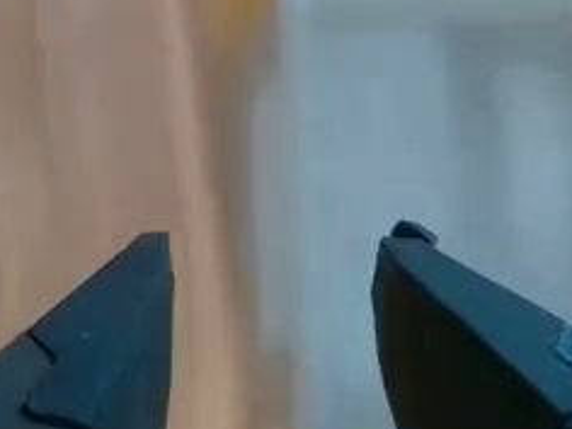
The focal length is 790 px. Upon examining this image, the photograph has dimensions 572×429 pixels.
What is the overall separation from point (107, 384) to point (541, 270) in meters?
0.22

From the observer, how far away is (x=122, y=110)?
14.87 inches

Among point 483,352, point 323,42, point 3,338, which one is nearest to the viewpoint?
point 483,352

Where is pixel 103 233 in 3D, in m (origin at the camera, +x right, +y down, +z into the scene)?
(-0.088, 0.009, 0.371)

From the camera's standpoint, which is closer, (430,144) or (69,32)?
(430,144)

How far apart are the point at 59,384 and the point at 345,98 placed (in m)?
0.20

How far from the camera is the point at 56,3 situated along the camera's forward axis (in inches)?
14.60

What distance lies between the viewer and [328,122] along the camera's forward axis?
24.8cm

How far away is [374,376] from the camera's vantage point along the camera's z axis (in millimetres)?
246

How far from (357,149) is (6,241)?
18.8 centimetres

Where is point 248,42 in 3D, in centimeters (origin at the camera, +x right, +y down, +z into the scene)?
(-1.2, -5.4, 24.3)

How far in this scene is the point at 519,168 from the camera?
0.27m

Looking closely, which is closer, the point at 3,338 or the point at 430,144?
the point at 430,144

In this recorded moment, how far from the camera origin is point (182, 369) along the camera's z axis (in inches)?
14.89

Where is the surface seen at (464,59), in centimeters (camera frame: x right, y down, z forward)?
(5.9, -5.2, 26.5)

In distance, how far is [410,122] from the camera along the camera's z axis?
0.846ft

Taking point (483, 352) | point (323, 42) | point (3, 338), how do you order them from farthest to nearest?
point (3, 338) → point (323, 42) → point (483, 352)

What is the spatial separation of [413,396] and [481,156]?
0.596 ft

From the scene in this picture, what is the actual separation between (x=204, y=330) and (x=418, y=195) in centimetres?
16.2

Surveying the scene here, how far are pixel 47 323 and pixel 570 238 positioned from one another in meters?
0.23

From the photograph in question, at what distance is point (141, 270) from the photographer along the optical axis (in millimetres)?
89

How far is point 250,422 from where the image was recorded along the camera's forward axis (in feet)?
1.27
